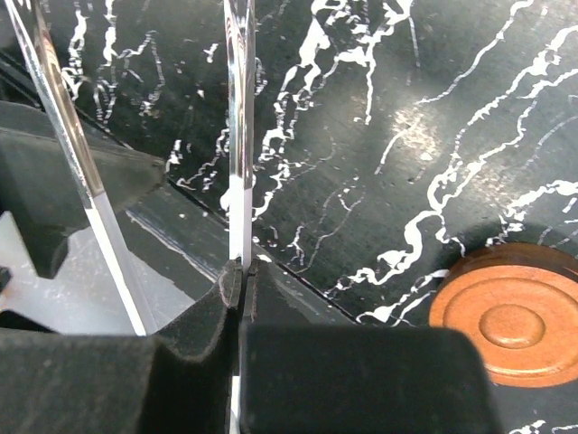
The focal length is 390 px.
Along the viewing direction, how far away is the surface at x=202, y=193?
375 mm.
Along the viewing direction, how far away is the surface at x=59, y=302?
583 mm.
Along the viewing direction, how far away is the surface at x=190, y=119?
343 mm.
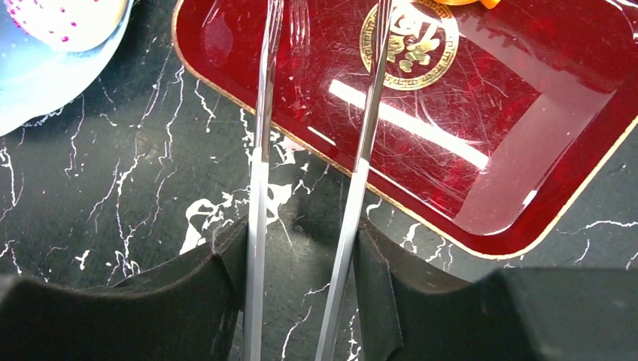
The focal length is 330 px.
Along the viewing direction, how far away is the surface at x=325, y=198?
208 mm.
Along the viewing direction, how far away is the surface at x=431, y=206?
199 mm.
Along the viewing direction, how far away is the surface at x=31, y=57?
209 mm.
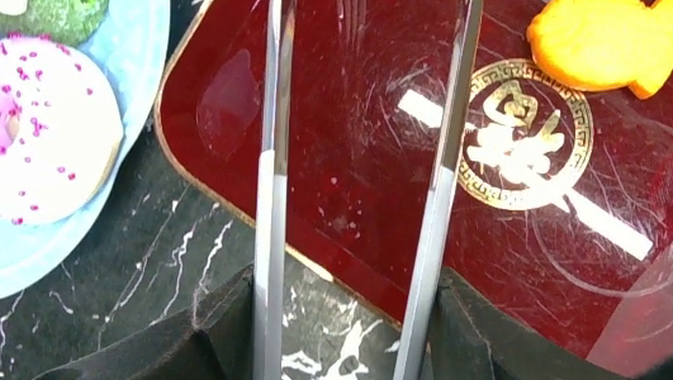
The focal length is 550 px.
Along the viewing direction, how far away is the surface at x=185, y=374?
82 mm.
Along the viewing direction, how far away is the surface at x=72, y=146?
194 mm.
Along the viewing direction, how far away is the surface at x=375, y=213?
213 mm.
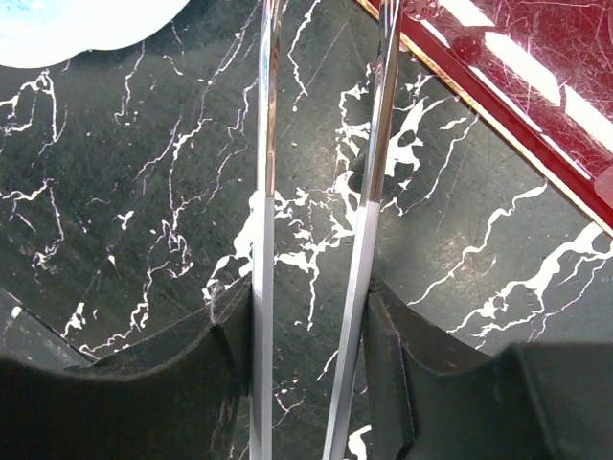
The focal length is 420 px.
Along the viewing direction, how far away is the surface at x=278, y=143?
221 mm.
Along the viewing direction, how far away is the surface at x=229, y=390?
98 mm.
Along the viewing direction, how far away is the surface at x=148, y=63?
227 mm.
